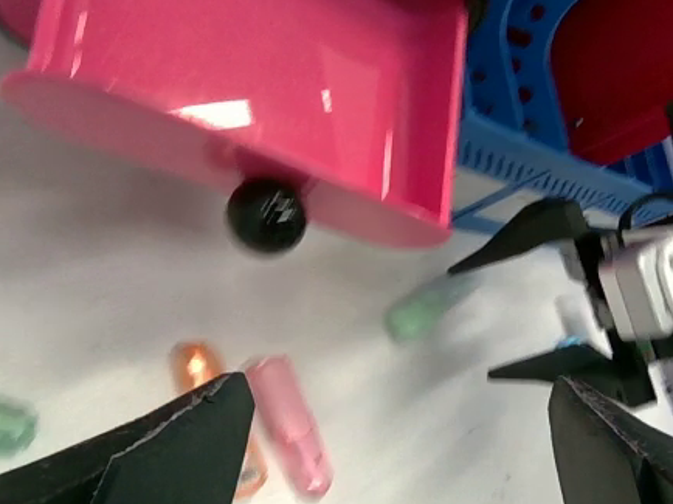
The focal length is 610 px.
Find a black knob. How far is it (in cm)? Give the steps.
Position in the image: (264, 216)
Edges: (225, 216), (306, 216)
Size in pixels = 306 - 225 = 81 px
Actual size ≈ 2.9 cm
Distance from the camera = focal length × actual size / size in pixels = 610 × 2.9 / 81 = 21.8 cm
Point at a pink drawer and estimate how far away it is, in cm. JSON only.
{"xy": [247, 70], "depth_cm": 24.4}
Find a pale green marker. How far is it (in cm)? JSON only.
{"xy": [428, 312], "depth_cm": 44.7}
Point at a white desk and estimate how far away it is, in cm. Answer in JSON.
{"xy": [447, 487], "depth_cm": 43.3}
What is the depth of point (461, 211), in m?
0.475
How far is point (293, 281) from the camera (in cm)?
38.6
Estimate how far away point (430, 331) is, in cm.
46.4
